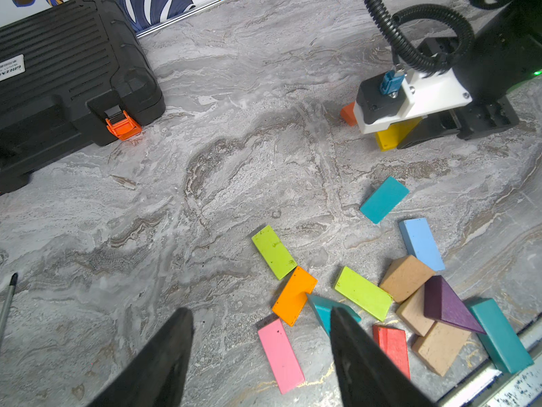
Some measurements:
Prompt: Q: distance between the spot at (332, 227) and the spot at (312, 131)?
A) 26.3 cm
B) 14.9 cm
C) 8.4 cm
Response: B)

Prompt: farther from camera: the spot at (197, 62) or the spot at (98, 357)?
A) the spot at (197, 62)
B) the spot at (98, 357)
Response: A)

Prompt: Can you see whether the spot at (7, 42) or the spot at (475, 331) is farther from the camera?
A) the spot at (7, 42)
B) the spot at (475, 331)
Response: A)

